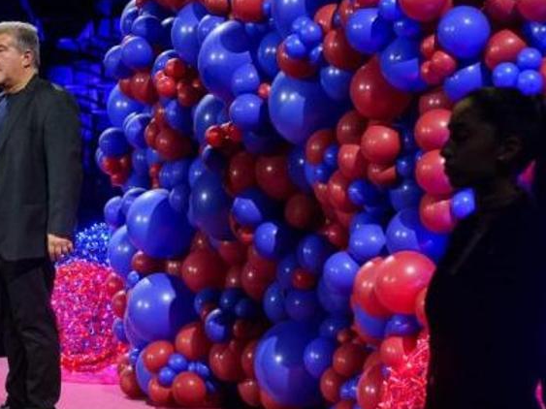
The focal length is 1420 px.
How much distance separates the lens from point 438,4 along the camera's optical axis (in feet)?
13.6

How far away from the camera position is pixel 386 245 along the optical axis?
4.42m

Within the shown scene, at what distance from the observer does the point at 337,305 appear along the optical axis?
15.4ft

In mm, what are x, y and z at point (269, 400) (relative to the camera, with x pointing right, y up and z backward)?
(-14, -712, -5157)

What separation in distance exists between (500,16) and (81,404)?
2486 millimetres

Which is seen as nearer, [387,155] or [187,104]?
[387,155]

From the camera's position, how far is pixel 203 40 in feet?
17.5

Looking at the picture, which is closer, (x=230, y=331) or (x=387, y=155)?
(x=387, y=155)

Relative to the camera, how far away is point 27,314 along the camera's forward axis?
178 inches

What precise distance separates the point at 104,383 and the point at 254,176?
1.60 meters

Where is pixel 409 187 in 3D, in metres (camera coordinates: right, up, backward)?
(0.41, 0.05, -4.32)

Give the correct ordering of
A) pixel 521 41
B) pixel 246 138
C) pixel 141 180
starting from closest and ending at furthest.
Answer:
pixel 521 41
pixel 246 138
pixel 141 180

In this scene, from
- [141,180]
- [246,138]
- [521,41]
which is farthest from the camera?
[141,180]

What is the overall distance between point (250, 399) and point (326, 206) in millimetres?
978

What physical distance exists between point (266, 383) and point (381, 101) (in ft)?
3.99

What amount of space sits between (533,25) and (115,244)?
98.5 inches

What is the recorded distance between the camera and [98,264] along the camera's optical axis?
6.60 meters

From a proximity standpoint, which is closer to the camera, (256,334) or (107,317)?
(256,334)

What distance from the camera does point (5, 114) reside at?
4.60 meters

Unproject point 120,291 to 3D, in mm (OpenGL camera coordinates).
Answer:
(-665, -379, -6187)

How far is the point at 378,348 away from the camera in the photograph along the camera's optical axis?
4424 mm

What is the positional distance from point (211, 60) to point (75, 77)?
10.9 m

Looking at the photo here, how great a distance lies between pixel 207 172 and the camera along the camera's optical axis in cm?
536
